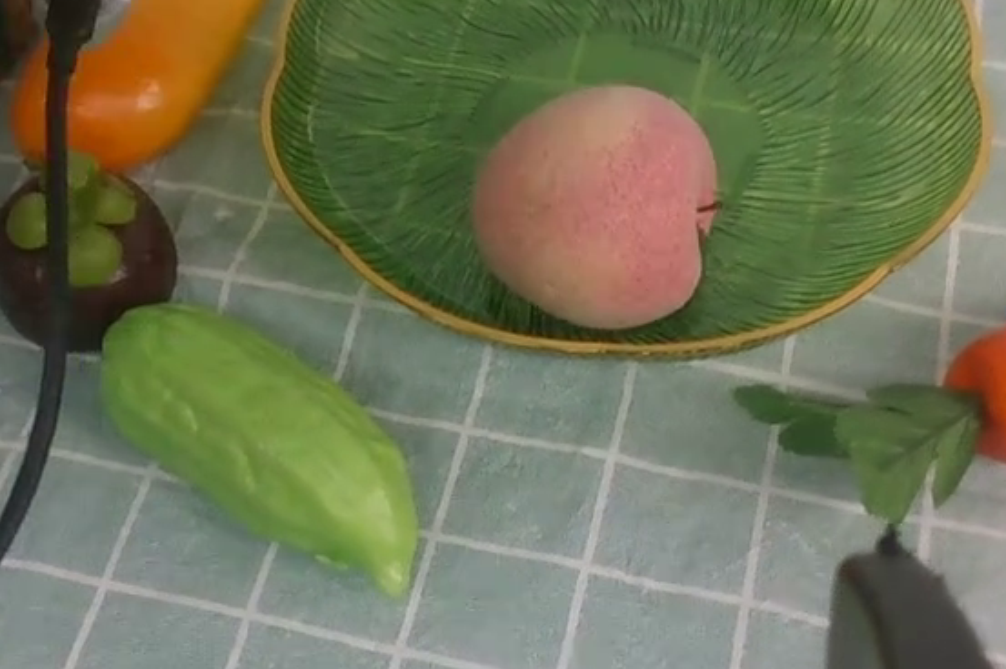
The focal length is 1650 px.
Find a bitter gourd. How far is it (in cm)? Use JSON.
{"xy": [250, 426], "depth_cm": 49.5}
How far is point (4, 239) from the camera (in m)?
0.546
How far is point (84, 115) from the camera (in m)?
0.592
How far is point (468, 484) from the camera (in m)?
0.524
